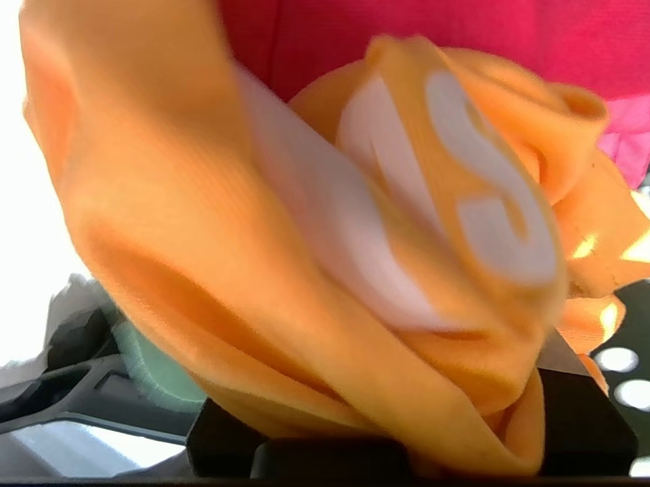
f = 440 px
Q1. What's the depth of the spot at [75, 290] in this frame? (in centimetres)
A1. ~58.7 centimetres

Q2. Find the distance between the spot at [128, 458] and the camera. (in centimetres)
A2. ~40.1 centimetres

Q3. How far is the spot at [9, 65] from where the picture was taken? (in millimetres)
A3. ~494 millimetres

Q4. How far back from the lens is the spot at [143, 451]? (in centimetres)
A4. ~39.7 centimetres

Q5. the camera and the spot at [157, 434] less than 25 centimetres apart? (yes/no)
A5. no

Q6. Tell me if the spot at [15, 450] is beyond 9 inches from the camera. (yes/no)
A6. yes

